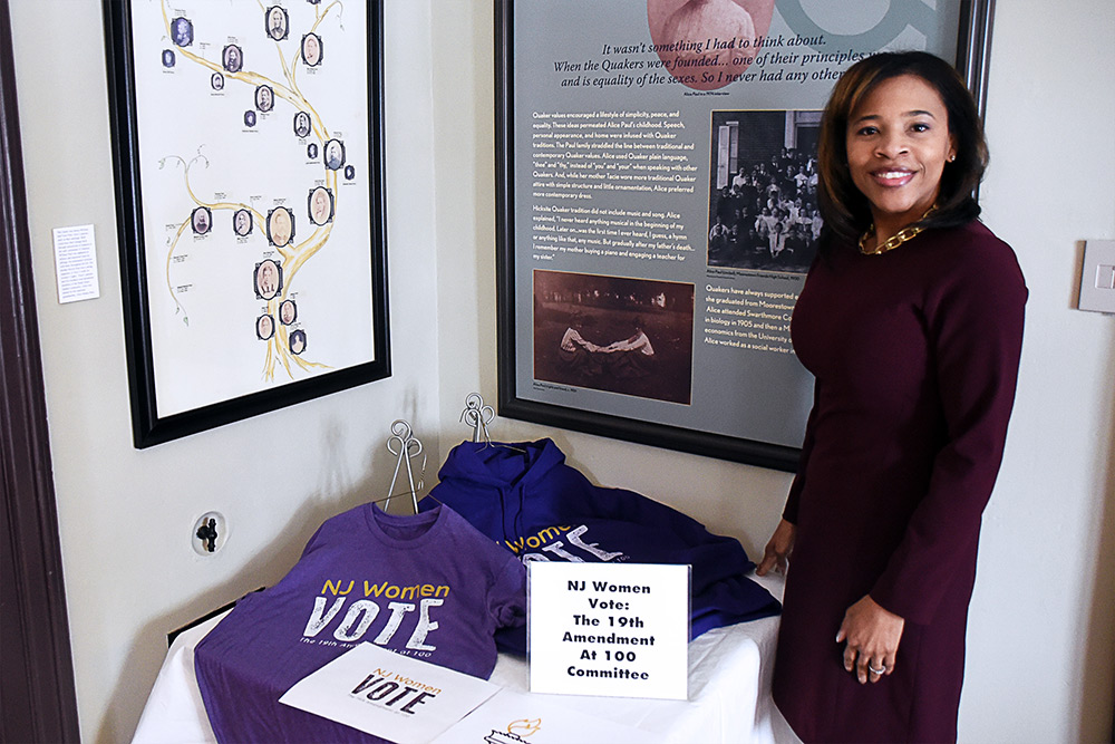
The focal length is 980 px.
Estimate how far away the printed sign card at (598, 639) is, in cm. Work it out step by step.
Edges: (527, 631), (689, 631)
Physical span: about 22.6 cm
Span in the image = 689 - 527 = 162 px
Depth = focal length * physical span / span in the image = 980 * 22.6 / 162 = 136.7 cm
